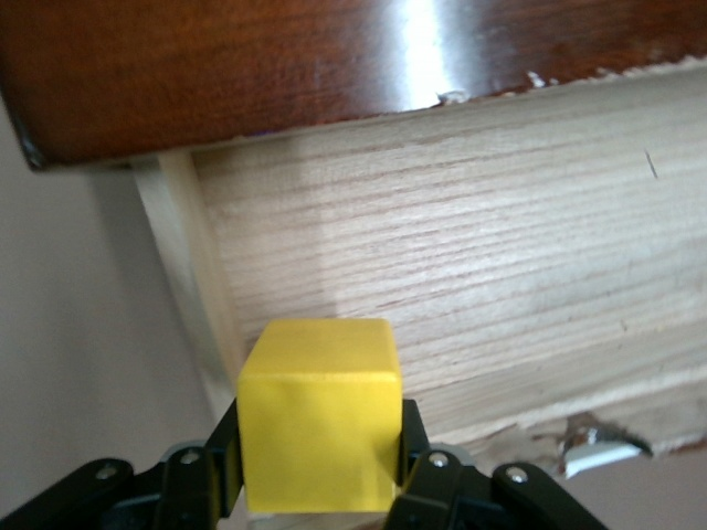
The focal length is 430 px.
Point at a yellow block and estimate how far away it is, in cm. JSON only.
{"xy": [320, 381], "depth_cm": 12.7}
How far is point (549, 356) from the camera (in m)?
0.247
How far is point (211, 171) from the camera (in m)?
0.201
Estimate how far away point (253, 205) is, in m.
0.207
